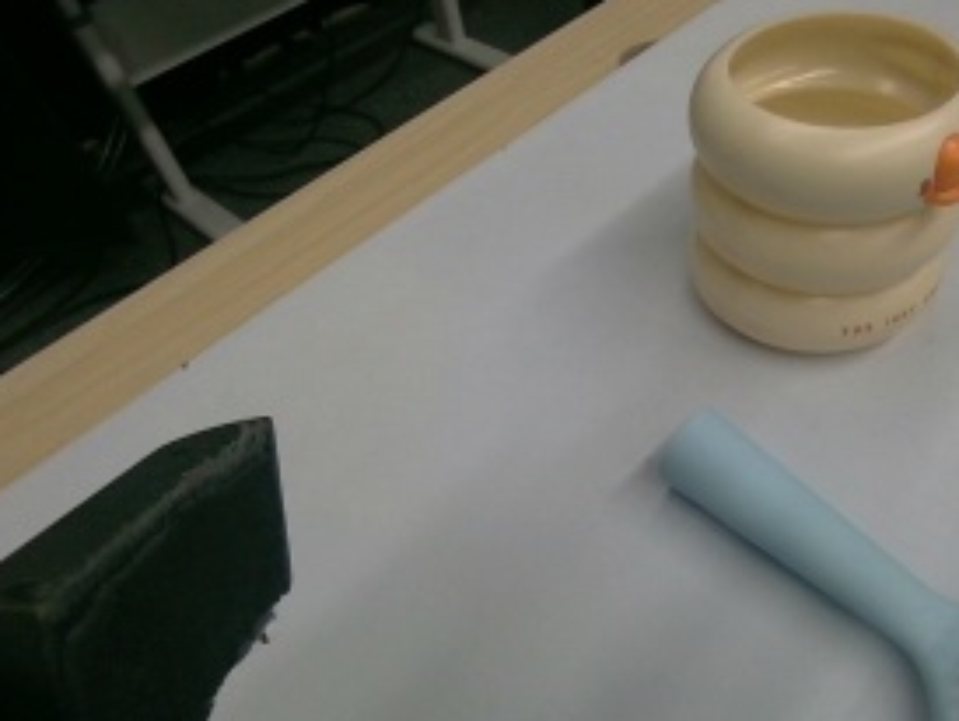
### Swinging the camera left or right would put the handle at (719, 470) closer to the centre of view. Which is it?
right

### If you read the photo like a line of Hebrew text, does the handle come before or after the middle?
before

